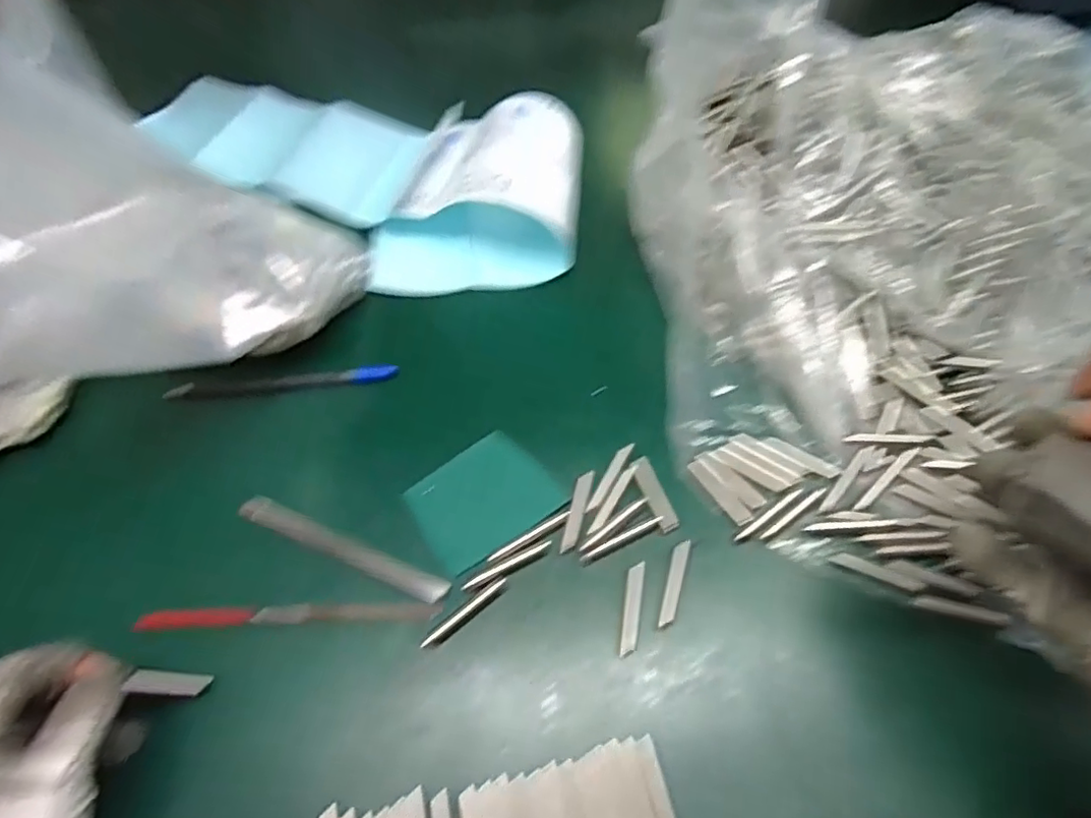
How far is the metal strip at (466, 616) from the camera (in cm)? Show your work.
Edges: (422, 648), (505, 579)
True span ≈ 5.9 cm
Span in pixels = √((505 − 422)² + (648 − 579)²) = 108 px
Focal length ≈ 610 px
Depth = focal length × true span ÷ span in pixels = 610 × 5.9 ÷ 108 = 33.3 cm
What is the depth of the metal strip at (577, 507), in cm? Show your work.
Edges: (587, 472), (566, 553)
True span ≈ 4.9 cm
Span in pixels = √((587 − 566)² + (553 − 472)²) = 84 px
Depth = focal length × true span ÷ span in pixels = 610 × 4.9 ÷ 84 = 35.6 cm
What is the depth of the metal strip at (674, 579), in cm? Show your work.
Edges: (684, 540), (663, 629)
True span ≈ 5.1 cm
Span in pixels = √((684 − 663)² + (629 − 540)²) = 91 px
Depth = focal length × true span ÷ span in pixels = 610 × 5.1 ÷ 91 = 34.2 cm
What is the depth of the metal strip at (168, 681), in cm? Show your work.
Edges: (125, 681), (209, 686)
True span ≈ 4.1 cm
Span in pixels = √((209 − 125)² + (686 − 681)²) = 84 px
Depth = focal length × true span ÷ span in pixels = 610 × 4.1 ÷ 84 = 29.8 cm
